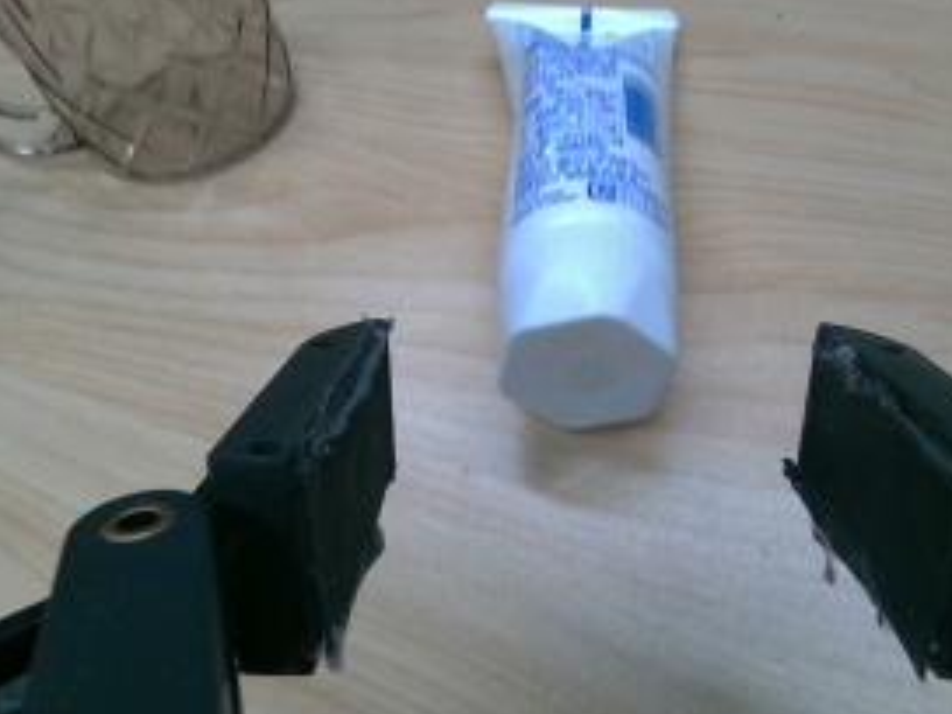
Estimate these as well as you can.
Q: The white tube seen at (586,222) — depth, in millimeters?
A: approximately 153 mm
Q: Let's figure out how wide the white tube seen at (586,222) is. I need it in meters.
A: approximately 0.035 m
